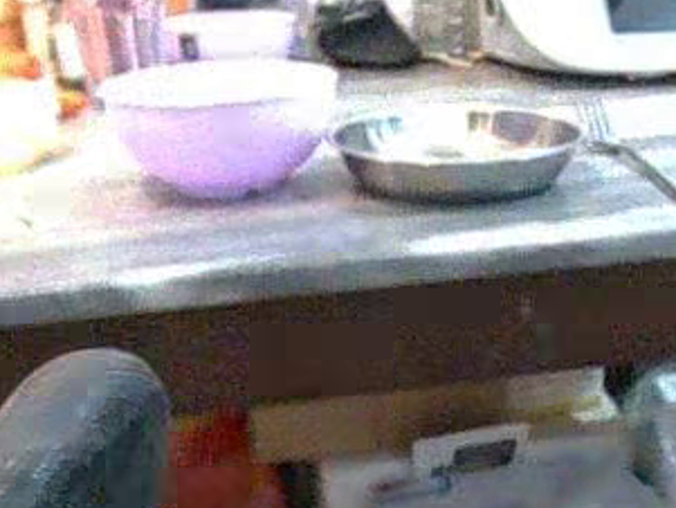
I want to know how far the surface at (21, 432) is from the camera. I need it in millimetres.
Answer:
About 77 millimetres.
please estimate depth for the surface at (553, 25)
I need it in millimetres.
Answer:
About 820 millimetres.
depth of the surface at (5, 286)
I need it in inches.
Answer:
About 17.0 inches.
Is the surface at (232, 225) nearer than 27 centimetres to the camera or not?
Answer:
No.
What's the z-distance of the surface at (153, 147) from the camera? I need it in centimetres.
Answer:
About 51.2 centimetres.
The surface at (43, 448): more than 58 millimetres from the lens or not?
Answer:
Yes.
